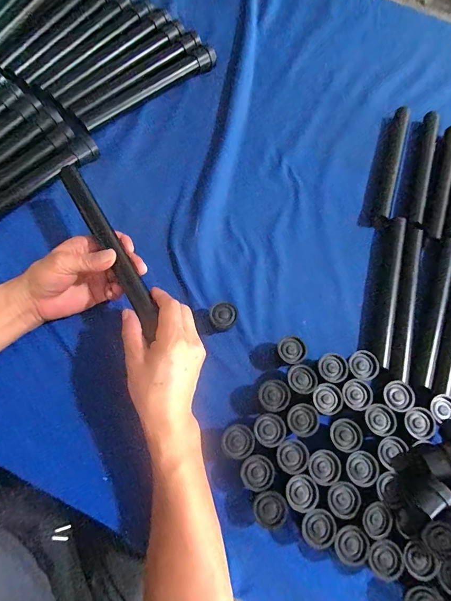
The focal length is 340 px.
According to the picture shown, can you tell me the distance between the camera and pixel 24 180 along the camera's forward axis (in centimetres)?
46.6

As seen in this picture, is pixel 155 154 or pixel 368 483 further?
pixel 155 154

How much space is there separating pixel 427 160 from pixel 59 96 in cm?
56.2

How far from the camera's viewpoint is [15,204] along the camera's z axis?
0.463 metres

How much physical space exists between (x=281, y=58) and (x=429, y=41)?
0.269 metres

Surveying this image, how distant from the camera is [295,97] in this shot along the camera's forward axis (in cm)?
58.2

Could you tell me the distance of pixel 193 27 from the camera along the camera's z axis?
58.7cm

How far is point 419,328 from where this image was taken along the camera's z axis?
0.432m

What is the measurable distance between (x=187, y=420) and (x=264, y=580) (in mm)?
191

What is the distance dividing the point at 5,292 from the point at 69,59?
0.404 meters

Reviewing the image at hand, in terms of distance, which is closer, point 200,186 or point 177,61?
point 200,186

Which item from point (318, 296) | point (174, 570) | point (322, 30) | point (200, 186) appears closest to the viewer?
point (174, 570)

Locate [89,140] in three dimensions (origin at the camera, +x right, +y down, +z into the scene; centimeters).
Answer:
(-19.2, -22.5, 48.6)

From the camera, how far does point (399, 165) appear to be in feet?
1.705

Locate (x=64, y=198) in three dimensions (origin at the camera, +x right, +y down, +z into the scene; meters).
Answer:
(-0.232, -0.146, 0.491)

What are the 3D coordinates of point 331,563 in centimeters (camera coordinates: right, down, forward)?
(11.4, 28.4, 34.9)

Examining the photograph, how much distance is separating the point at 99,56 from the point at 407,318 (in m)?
0.602

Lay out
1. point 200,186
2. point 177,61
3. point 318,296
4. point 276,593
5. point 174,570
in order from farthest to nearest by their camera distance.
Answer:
1. point 177,61
2. point 200,186
3. point 318,296
4. point 276,593
5. point 174,570

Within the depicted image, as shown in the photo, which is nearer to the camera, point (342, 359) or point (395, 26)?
point (342, 359)

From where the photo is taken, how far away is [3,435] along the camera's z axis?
384 mm

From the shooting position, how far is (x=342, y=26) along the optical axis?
0.648 meters

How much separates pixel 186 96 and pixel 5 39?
0.280 m

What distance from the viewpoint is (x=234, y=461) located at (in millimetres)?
359
